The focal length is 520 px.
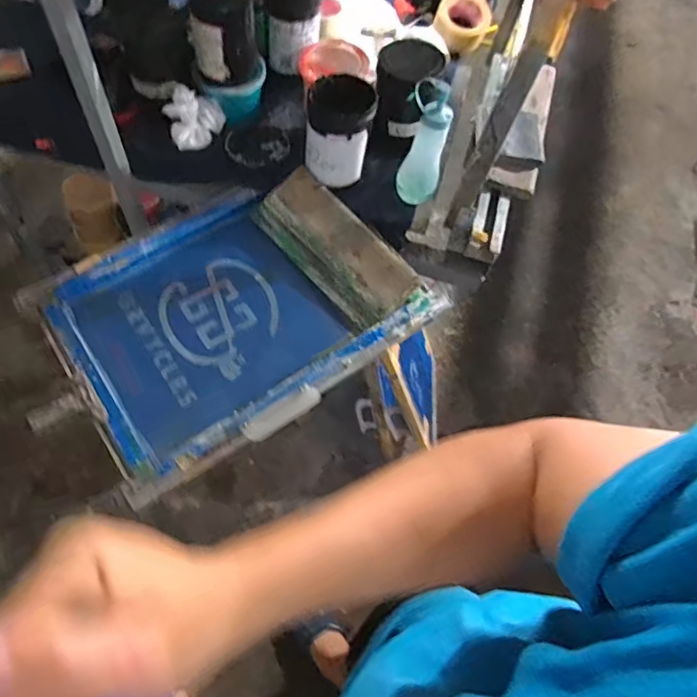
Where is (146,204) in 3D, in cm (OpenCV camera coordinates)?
(-39.9, -28.2, 99.2)

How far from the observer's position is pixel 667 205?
91.37 inches

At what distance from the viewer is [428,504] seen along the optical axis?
0.988ft

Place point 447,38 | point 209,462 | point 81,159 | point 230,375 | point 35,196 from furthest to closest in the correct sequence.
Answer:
point 35,196, point 81,159, point 447,38, point 230,375, point 209,462

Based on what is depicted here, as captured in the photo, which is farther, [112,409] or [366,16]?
[366,16]

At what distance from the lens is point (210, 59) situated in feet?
2.847

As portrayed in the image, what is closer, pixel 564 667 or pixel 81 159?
pixel 564 667

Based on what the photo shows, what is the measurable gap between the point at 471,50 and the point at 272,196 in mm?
594

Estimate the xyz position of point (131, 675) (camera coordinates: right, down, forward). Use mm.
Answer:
(-76, 114, 174)

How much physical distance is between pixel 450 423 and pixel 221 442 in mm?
1112

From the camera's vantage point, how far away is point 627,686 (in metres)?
0.218

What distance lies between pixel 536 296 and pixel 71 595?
1.943m

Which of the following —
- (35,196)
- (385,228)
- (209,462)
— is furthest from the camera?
(35,196)

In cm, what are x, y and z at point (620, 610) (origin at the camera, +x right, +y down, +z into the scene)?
(12.1, 11.8, 24.4)

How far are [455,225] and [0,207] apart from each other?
3.539 feet

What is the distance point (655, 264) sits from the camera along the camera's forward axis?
6.762 ft

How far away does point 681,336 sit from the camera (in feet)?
6.344

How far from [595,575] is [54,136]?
138.3 cm

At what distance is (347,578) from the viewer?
266 millimetres

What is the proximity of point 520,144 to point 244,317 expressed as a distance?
55.3cm

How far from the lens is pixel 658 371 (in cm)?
179.9

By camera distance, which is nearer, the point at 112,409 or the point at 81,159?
the point at 112,409

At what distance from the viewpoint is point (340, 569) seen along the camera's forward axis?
266mm
